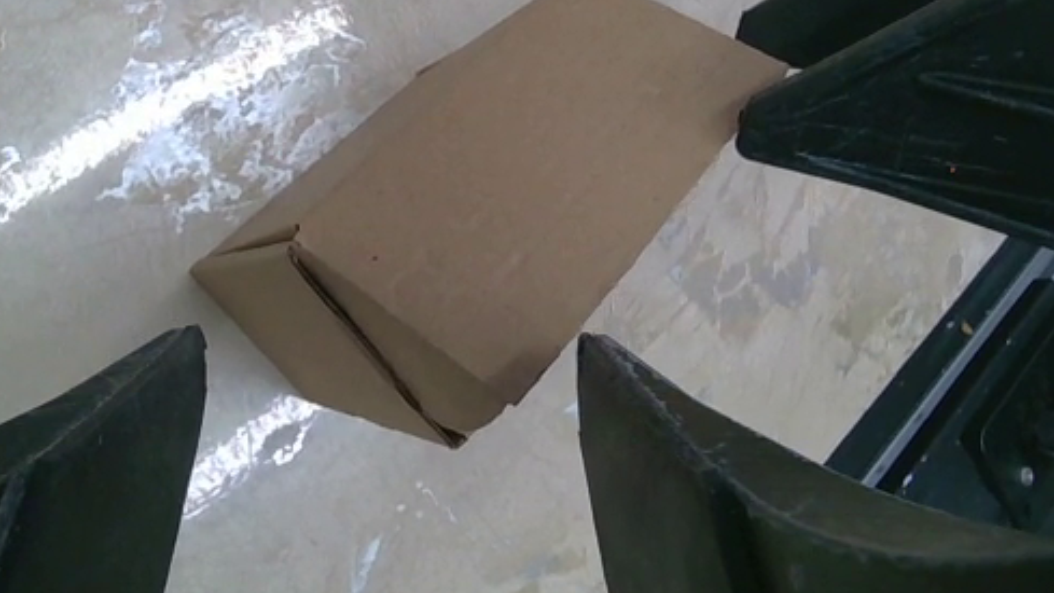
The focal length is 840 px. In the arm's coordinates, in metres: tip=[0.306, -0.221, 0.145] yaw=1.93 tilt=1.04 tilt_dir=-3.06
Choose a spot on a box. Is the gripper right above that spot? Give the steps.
Box: pixel (417, 277)
Where the gripper would land: (221, 336)
Gap right in the picture ≈ 0.014 m
Gap up in the picture ≈ 0.014 m
Picture right, in the arm's axes = (cos(yaw), sin(yaw)) = (cos(1.93), sin(1.93)) = (-0.352, 0.936)
Picture up, in the arm's axes = (-sin(yaw), cos(yaw)) = (-0.936, -0.352)
Move = gap right × picture right + gap up × picture up = 0.014 × (-0.352, 0.936) + 0.014 × (-0.936, -0.352) = (-0.018, 0.008) m
Target = tip + move = (0.306, -0.221) + (-0.018, 0.008) = (0.288, -0.213) m
Distance to move = √((-0.018)² + 0.008²) = 0.01970 m
Lined up (within 0.02 m)? 0.01970 < 0.02, so yes
